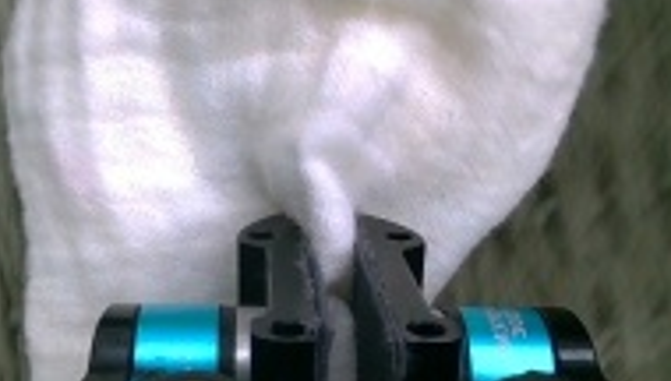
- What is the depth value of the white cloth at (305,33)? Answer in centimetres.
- The white cloth at (305,33) sits about 11.0 centimetres away.
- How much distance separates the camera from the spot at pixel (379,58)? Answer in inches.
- 4.3 inches or so.
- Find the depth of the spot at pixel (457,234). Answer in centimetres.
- Around 11.3 centimetres.
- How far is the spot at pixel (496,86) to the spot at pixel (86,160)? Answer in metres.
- About 0.059 metres apart.
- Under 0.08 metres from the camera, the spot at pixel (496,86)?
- no
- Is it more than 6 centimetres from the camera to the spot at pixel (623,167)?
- yes
